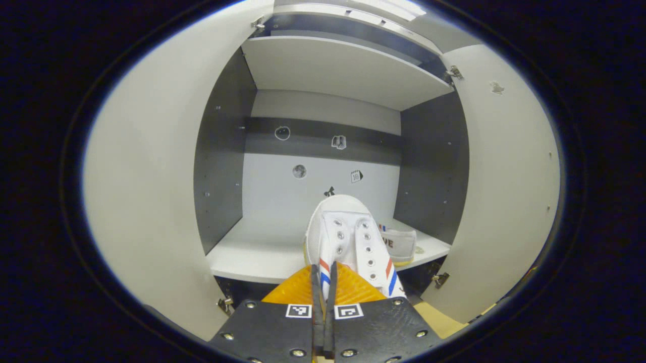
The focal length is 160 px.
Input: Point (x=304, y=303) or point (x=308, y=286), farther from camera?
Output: point (x=308, y=286)
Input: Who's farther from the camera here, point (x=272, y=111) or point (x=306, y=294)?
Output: point (x=272, y=111)
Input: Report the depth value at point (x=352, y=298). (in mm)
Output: approx. 73 mm
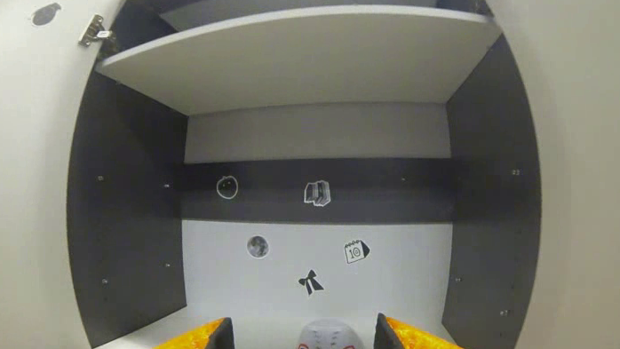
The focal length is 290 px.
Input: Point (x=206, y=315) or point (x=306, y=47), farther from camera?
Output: point (x=206, y=315)
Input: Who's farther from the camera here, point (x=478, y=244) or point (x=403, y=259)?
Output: point (x=403, y=259)
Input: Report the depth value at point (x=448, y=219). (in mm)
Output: approx. 405 mm
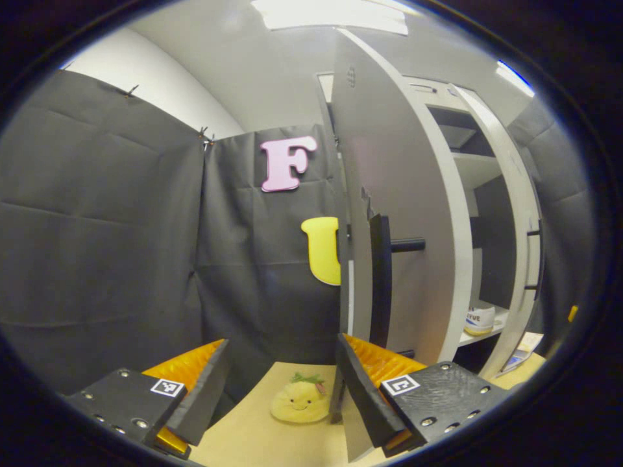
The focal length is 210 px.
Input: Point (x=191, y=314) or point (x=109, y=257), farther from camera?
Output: point (x=191, y=314)
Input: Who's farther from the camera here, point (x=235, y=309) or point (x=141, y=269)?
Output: point (x=235, y=309)
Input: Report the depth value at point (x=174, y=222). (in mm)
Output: approx. 813 mm
